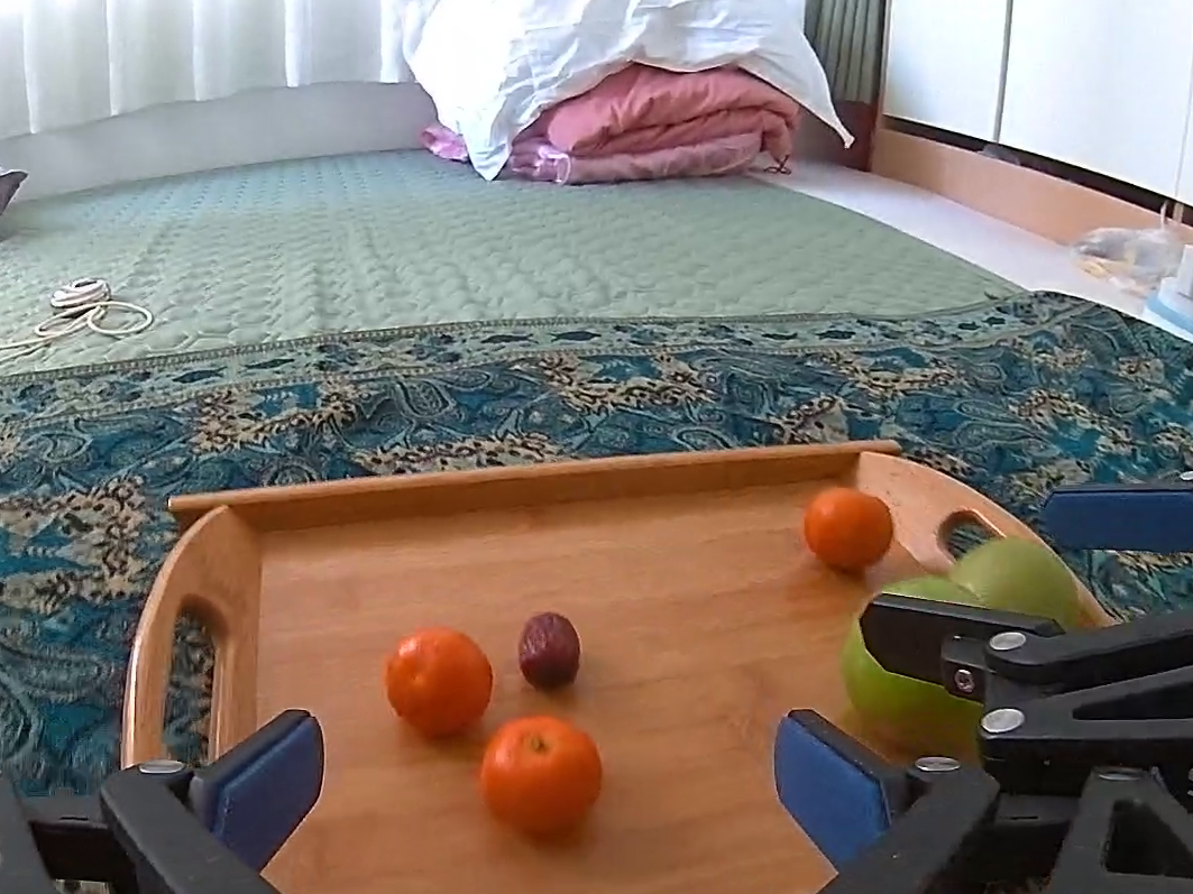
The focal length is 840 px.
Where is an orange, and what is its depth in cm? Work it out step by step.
Position in the image: (437, 673)
Endpoints: (400, 641), (477, 718)
Size in the image = √((477 − 400)² + (718 − 641)²) = 109 px
True size ≈ 3.5 cm
Distance = focal length × true size / size in the image = 840 × 3.5 / 109 = 27.0 cm
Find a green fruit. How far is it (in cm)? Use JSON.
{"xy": [1022, 577], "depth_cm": 27.6}
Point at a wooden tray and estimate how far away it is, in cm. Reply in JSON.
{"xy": [699, 602], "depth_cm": 34.0}
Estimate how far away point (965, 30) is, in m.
1.241
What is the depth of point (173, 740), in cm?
26.7
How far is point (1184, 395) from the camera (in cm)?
60.1
